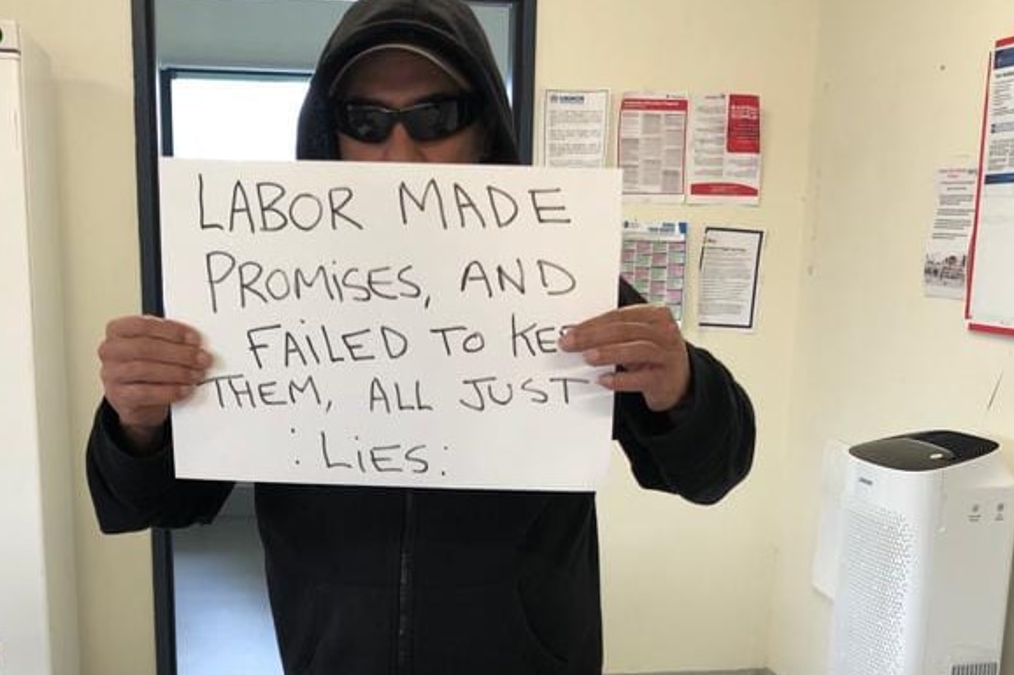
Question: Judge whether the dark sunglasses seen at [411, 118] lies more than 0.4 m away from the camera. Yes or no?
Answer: Yes.

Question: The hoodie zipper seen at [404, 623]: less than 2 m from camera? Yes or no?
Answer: Yes.

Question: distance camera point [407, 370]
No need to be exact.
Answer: 0.97 m.

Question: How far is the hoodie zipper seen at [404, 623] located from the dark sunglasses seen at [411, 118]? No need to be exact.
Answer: 0.58 m.

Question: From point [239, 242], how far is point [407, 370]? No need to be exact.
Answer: 0.22 m.

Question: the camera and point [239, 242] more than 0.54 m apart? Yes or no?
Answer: Yes.

